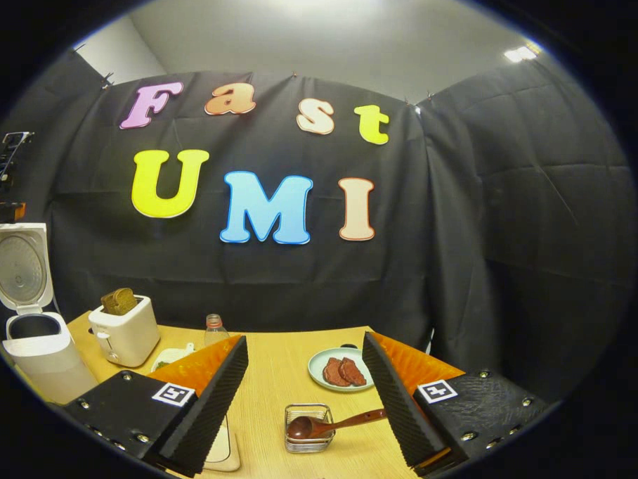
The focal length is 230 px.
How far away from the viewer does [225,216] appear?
2.562ft

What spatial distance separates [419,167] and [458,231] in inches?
15.92

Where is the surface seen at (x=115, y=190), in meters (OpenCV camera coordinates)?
(-0.817, -0.234, 0.609)

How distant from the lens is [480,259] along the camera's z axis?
2.356ft

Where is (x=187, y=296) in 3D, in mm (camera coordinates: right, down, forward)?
(-500, 247, 732)

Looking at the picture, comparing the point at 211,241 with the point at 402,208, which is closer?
the point at 211,241

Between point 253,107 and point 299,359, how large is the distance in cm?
110.7

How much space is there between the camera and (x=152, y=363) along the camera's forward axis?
1.234 feet

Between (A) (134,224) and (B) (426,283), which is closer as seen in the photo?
(A) (134,224)

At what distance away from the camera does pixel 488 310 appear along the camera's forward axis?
653 millimetres

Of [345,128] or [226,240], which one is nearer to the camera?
[226,240]

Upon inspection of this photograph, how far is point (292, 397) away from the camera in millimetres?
377

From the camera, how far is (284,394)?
386mm

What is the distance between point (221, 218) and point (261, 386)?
2.121 ft

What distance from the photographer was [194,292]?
742 mm

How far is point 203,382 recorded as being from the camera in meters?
0.073

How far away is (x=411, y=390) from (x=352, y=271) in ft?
2.800

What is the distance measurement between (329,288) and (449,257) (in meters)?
0.524

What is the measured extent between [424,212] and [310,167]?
0.562 metres

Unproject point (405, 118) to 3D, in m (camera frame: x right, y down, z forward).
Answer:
(0.509, -0.781, 1.049)

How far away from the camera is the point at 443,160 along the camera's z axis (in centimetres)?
91.4
